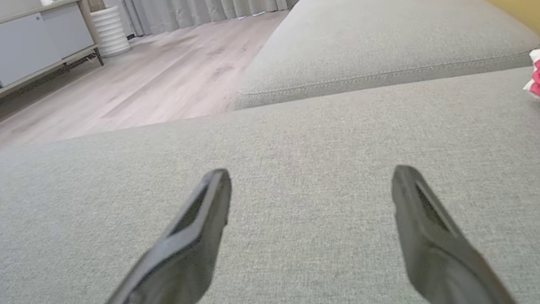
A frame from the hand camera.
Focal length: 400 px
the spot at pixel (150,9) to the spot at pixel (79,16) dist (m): 1.1
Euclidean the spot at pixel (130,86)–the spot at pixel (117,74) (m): 0.4
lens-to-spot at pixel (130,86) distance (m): 2.4
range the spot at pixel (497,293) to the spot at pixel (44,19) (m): 3.1
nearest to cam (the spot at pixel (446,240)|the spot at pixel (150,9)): spot at pixel (446,240)
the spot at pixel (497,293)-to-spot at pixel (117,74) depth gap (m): 2.7
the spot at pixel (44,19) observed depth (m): 2.6
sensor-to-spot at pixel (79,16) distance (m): 2.9
